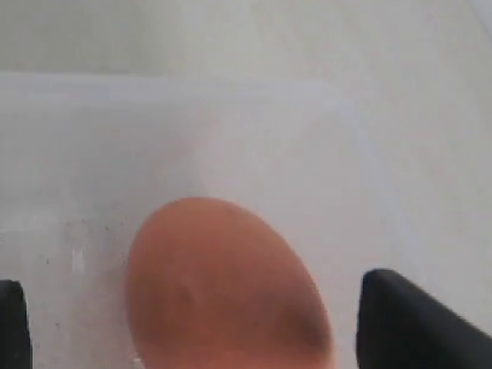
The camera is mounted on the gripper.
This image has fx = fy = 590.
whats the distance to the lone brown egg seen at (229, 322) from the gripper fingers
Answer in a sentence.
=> Right now, the lone brown egg seen at (229, 322) is 0.8 centimetres from the gripper tips.
